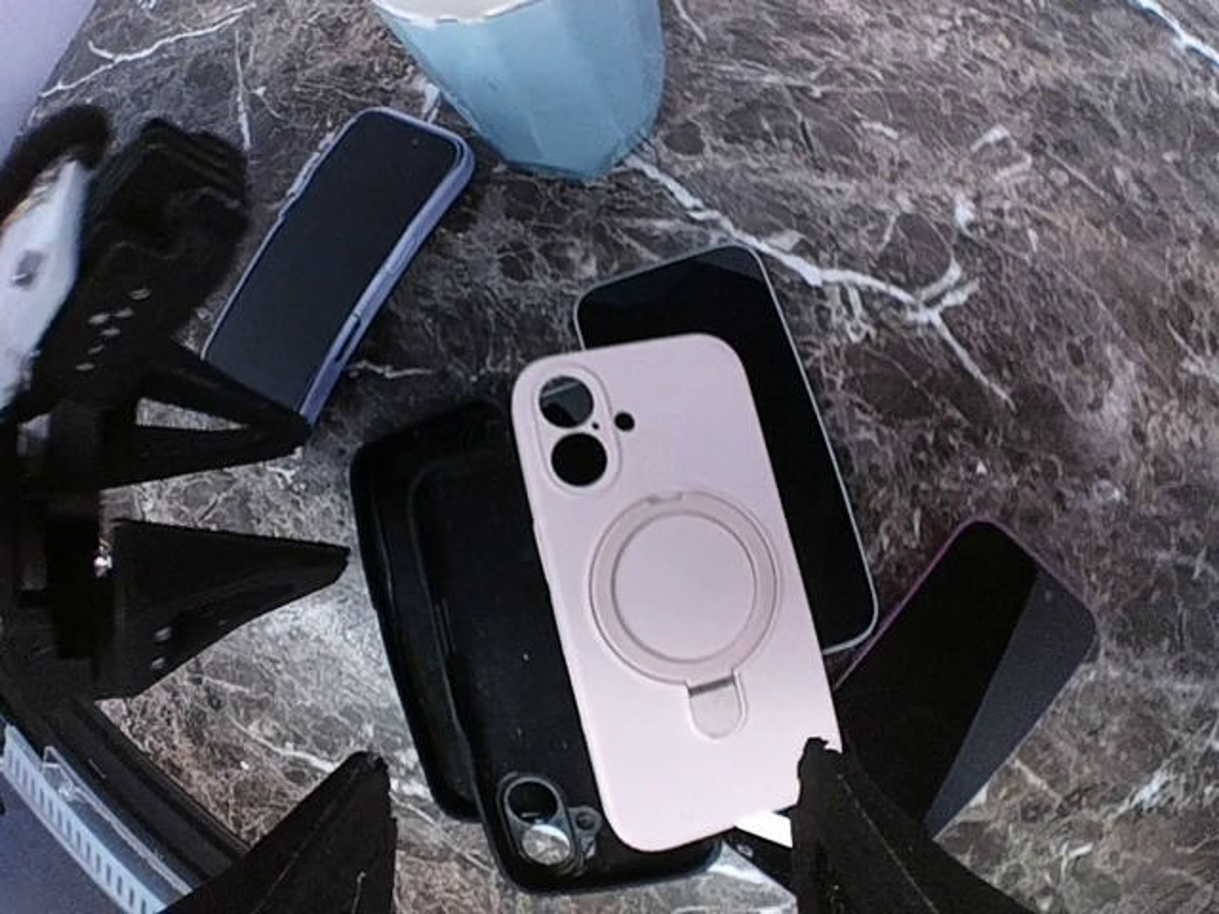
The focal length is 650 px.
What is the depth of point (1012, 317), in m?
0.205
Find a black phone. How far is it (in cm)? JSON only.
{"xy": [976, 655], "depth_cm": 18.6}
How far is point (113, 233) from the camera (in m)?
0.073
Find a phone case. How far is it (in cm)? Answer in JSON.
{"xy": [692, 652], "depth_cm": 17.8}
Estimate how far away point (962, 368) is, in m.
0.208
